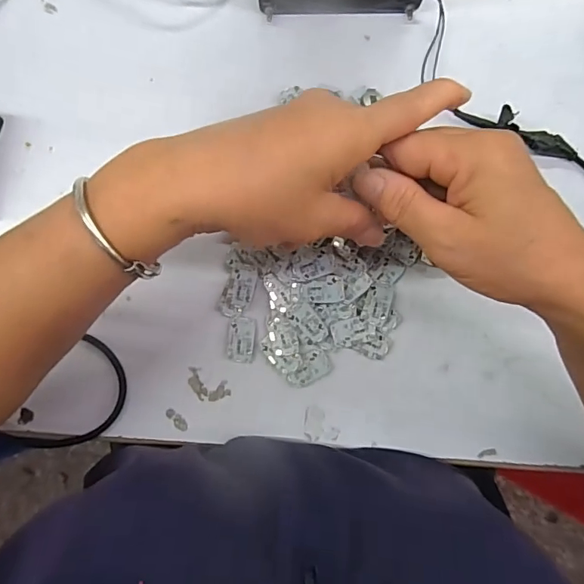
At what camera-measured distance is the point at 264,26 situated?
34.1cm

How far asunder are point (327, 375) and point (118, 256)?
17.9 centimetres

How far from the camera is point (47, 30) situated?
338 millimetres

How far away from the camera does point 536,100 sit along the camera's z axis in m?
0.331

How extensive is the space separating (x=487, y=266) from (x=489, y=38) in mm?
227

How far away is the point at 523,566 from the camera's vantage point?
227mm

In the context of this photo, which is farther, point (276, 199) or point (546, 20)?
point (546, 20)

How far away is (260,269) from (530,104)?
9.04 inches

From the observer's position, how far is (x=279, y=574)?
0.216 metres

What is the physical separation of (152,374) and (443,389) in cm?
20.2

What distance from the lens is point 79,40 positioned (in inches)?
13.32

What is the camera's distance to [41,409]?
13.37 inches

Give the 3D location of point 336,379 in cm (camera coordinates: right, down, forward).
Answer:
(3.1, 5.9, 33.6)

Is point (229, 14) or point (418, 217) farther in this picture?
point (229, 14)

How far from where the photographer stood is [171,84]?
33.6cm

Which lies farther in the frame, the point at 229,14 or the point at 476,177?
the point at 229,14

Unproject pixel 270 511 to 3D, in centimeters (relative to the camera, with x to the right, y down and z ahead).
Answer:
(-1.0, 10.4, 24.3)

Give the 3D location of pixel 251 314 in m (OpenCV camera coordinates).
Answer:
(-0.028, 0.014, 0.333)

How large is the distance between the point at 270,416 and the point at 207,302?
8.9 centimetres

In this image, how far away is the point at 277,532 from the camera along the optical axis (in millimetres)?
232

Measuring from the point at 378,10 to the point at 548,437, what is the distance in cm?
32.9
